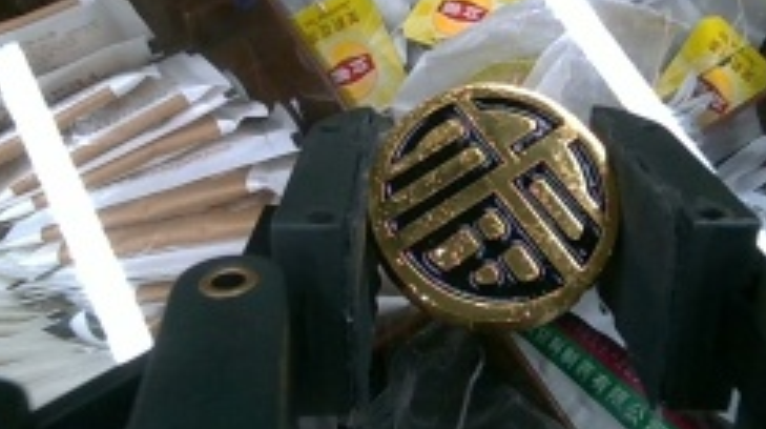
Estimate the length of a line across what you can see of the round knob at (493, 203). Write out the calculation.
True size ≈ 3.2 cm
Opposite edges: (481, 320), (506, 87)
Size in the image = √((506 − 481)² + (320 − 87)²) = 234 px
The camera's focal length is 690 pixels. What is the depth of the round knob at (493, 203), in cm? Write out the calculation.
Distance from the camera = focal length × true size / size in the image = 690 × 3.2 / 234 = 9.4 cm
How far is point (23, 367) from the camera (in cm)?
11.9
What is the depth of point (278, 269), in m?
0.069
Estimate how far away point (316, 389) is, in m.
0.075
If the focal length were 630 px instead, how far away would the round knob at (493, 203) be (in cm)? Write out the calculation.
Distance from the camera = focal length × true size / size in the image = 630 × 3.2 / 234 = 8.6 cm
